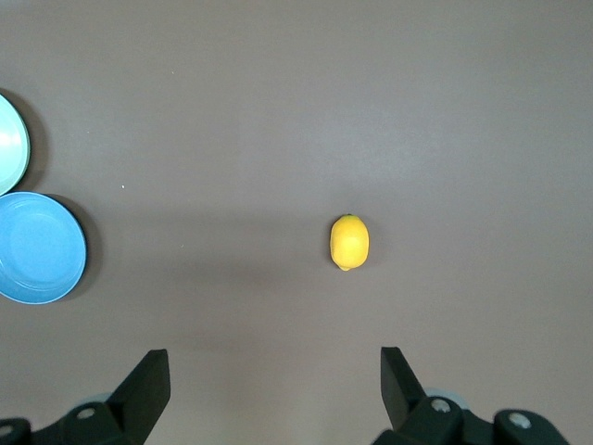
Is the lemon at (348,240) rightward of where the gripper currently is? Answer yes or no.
Yes

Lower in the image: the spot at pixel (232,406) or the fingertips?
The spot at pixel (232,406) is lower in the image.

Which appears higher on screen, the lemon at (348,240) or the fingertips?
In the photo, the lemon at (348,240) appears higher than the fingertips.

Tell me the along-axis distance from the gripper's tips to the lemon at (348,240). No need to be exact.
I'd say 0.39 metres.

